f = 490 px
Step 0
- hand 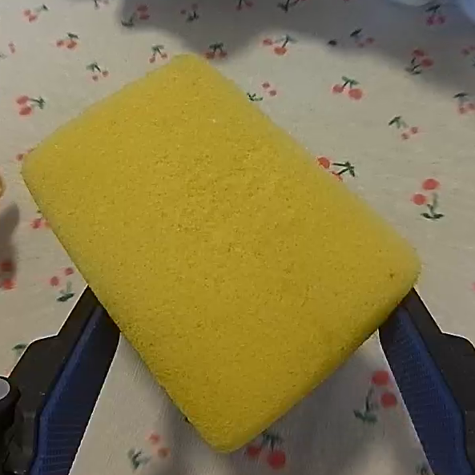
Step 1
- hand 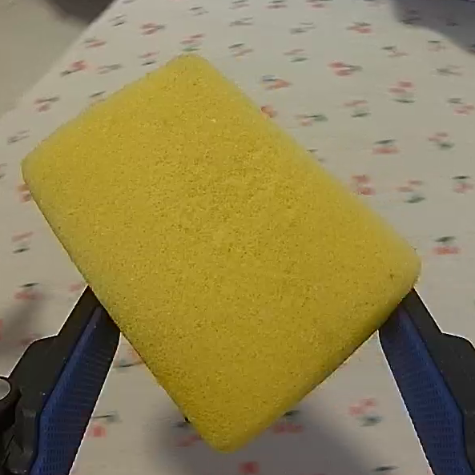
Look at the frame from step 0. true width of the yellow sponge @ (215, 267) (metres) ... 0.057
